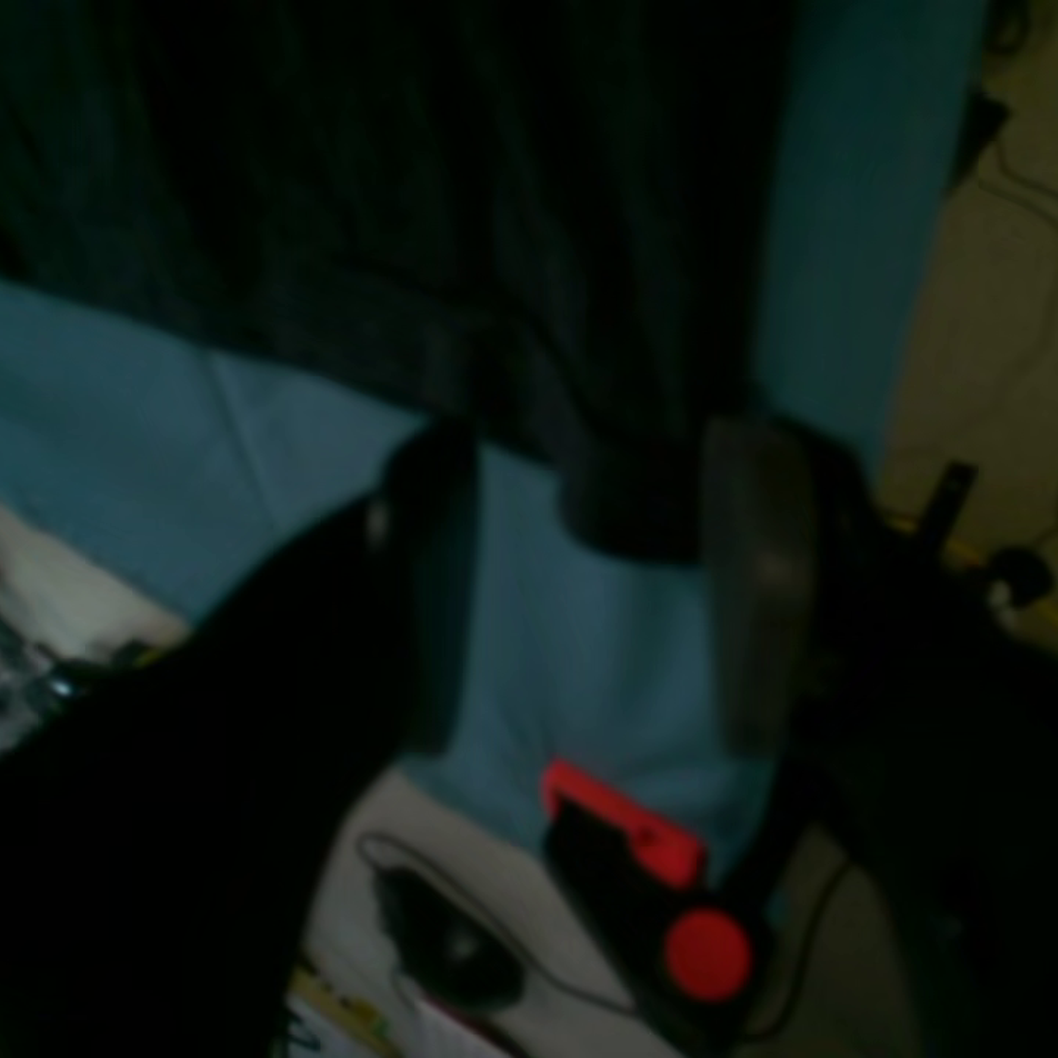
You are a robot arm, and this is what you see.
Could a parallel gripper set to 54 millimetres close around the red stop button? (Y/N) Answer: Y.
